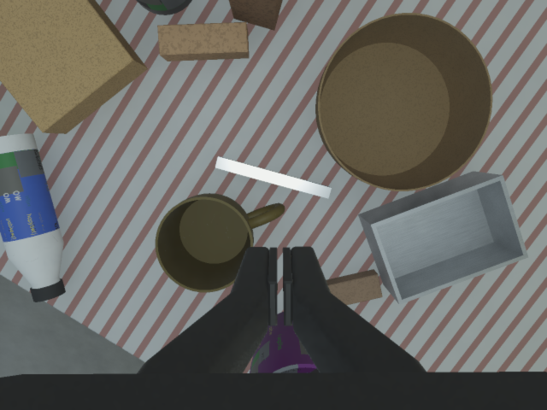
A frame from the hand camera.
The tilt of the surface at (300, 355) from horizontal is 90 deg.
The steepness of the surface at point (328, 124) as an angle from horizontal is 0 deg.
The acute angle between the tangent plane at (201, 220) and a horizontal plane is 0 deg.
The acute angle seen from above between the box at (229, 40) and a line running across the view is 2 deg.
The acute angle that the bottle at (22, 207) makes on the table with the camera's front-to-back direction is 7 deg.
